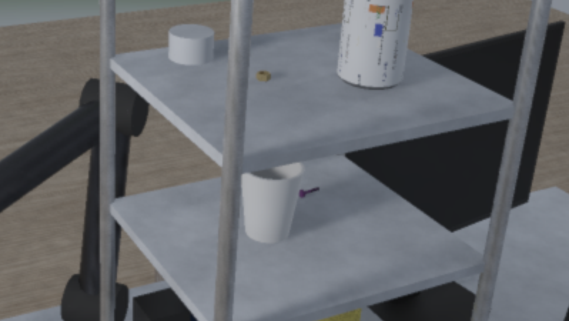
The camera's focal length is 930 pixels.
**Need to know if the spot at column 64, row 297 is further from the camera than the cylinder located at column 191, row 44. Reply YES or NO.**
YES

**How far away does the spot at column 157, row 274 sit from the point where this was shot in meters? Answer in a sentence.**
It's roughly 2.84 m from the lens.

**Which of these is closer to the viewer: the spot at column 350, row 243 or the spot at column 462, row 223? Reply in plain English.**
The spot at column 350, row 243, by the look of it.

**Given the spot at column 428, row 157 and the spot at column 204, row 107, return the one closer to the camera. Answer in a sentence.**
That's the spot at column 204, row 107.

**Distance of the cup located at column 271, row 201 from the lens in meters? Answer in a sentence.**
It's about 0.98 m away.

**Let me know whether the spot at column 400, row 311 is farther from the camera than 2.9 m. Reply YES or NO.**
NO

